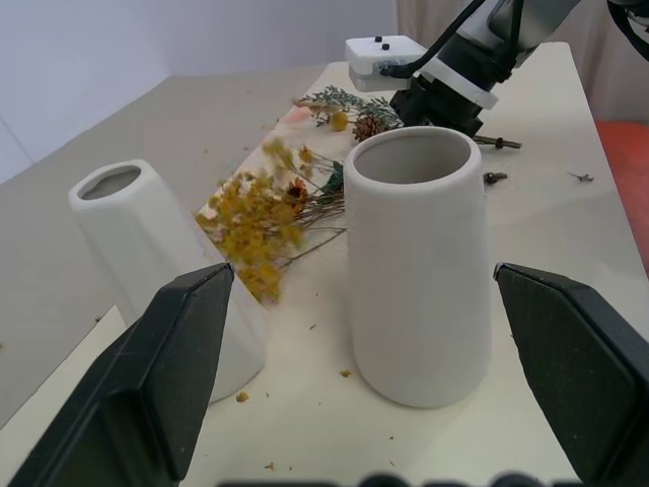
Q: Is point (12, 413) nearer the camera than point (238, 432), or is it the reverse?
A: point (238, 432)
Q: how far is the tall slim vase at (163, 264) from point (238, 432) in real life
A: 107 millimetres
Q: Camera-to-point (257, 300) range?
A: 297 millimetres
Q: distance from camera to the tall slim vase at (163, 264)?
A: 187 millimetres
